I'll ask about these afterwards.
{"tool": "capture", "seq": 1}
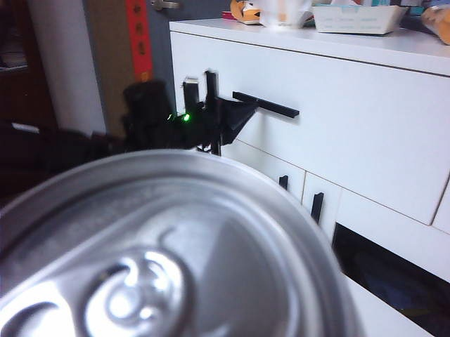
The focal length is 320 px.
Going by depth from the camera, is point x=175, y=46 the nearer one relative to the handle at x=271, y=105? No.
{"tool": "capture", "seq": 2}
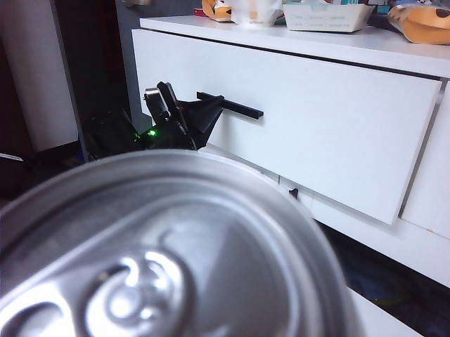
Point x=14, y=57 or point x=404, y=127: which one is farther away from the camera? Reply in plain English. Of point x=14, y=57 and point x=404, y=127, the more distant from the viewpoint is point x=14, y=57.
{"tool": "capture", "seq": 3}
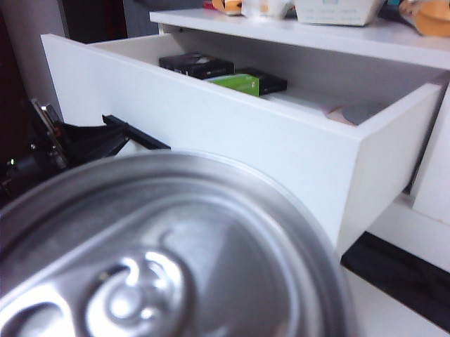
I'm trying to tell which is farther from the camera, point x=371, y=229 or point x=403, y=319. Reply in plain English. Of point x=371, y=229 and point x=403, y=319, the one sitting further away is point x=371, y=229.
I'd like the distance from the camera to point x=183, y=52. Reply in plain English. Measured from the camera, point x=183, y=52 is 29.0 inches away.
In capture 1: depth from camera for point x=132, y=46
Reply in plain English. The distance between the lens and point x=132, y=46 is 76.1 inches.
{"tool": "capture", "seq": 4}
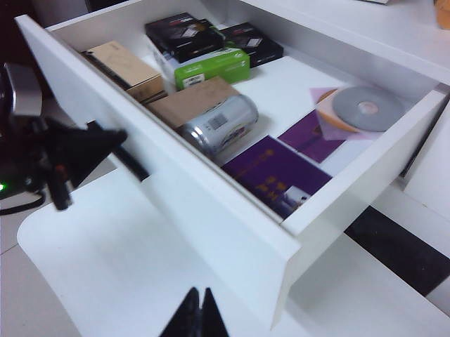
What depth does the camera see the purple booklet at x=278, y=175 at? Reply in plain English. The purple booklet at x=278, y=175 lies at roughly 18.1 inches from the camera.
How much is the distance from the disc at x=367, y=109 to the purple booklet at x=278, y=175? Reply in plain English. The distance of the disc at x=367, y=109 from the purple booklet at x=278, y=175 is about 7.2 inches.
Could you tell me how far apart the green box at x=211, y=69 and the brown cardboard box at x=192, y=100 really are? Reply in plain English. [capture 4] A straight line from the green box at x=211, y=69 to the brown cardboard box at x=192, y=100 would be 3.0 inches long.
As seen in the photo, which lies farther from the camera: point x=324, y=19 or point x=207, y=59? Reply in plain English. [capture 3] Measured from the camera, the farther of point x=324, y=19 and point x=207, y=59 is point x=207, y=59.
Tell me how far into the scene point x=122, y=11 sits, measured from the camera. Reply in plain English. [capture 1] Point x=122, y=11 sits 71.6 inches from the camera.
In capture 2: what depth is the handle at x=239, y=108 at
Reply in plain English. In camera coordinates, the handle at x=239, y=108 has a depth of 22.5 inches.
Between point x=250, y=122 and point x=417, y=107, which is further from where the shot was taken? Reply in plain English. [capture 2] Of point x=417, y=107 and point x=250, y=122, the more distant from the viewpoint is point x=250, y=122.
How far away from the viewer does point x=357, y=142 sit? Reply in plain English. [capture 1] The scene depth at point x=357, y=142 is 18.4 inches.
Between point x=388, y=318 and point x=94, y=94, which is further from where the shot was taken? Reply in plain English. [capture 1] When point x=94, y=94 and point x=388, y=318 are compared by camera distance, the farther is point x=94, y=94.
